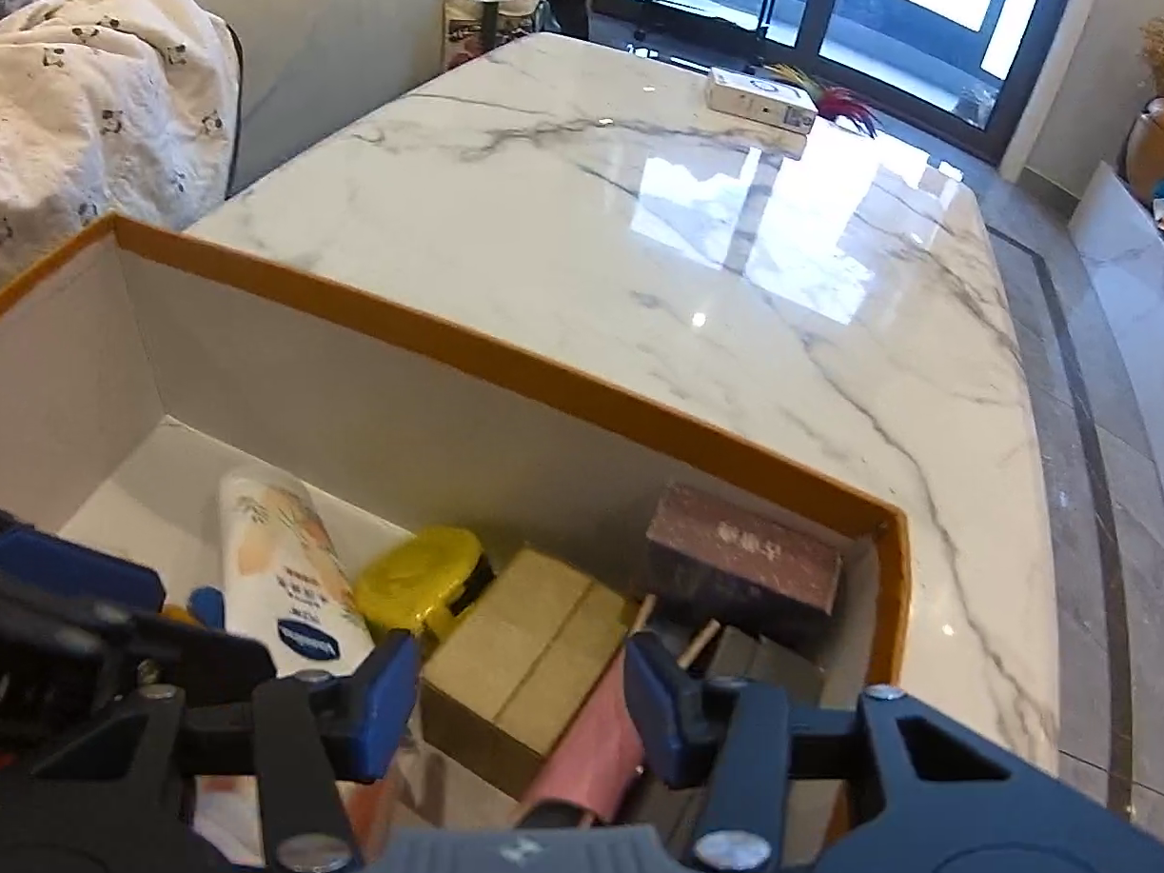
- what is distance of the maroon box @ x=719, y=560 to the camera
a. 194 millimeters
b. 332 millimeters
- a
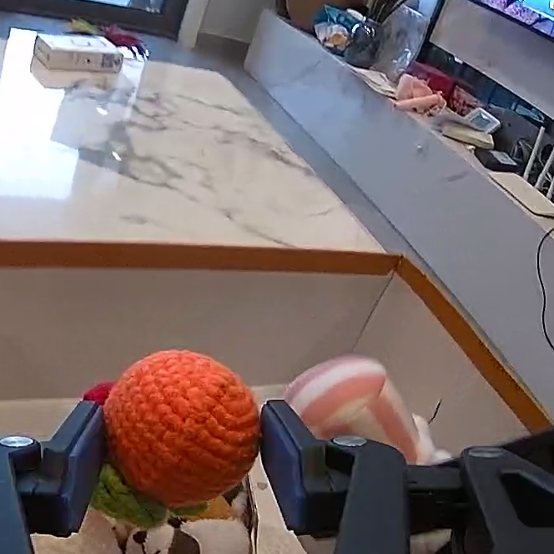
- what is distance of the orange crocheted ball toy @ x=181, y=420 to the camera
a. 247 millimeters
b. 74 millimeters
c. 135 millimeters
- c
